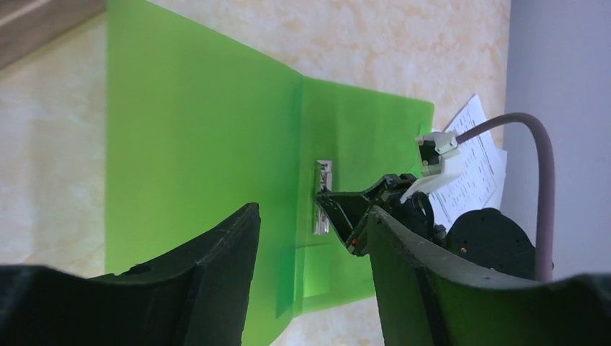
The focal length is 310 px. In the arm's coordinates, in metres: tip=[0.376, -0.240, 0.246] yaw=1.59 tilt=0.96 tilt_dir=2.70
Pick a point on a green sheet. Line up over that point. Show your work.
Green sheet: at (223, 126)
Spot straight below the gripper: (200, 183)
Error right in the image ≈ 0.026 m
Error up in the image ≈ 0.063 m
Image right, in the arm's axes = (cos(yaw), sin(yaw)) = (cos(1.59), sin(1.59)) = (-0.019, 1.000)
Image up, in the arm's axes = (-sin(yaw), cos(yaw)) = (-1.000, -0.019)
Move = error right · image right + error up · image up = 0.026 · (-0.019, 1.000) + 0.063 · (-1.000, -0.019) = (-0.063, 0.025) m
Target = tip + move = (0.376, -0.240) + (-0.063, 0.025) = (0.313, -0.215) m
Length of the move = √((-0.063)² + 0.025²) = 0.068 m
Lined up before moving (within 0.02 m)? 0.068 ≥ 0.02, so no
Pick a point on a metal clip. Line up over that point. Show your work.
Metal clip: at (323, 163)
Spot straight below the gripper: (200, 183)
Error right in the image ≈ 0.158 m
Error up in the image ≈ 0.020 m
Image right, in the arm's axes = (cos(yaw), sin(yaw)) = (cos(1.59), sin(1.59)) = (-0.019, 1.000)
Image up, in the arm's axes = (-sin(yaw), cos(yaw)) = (-1.000, -0.019)
Move = error right · image right + error up · image up = 0.158 · (-0.019, 1.000) + 0.020 · (-1.000, -0.019) = (-0.023, 0.158) m
Target = tip + move = (0.376, -0.240) + (-0.023, 0.158) = (0.353, -0.082) m
Length of the move = √((-0.023)² + 0.158²) = 0.160 m
Lined up before moving (within 0.02 m)? 0.160 ≥ 0.02, so no
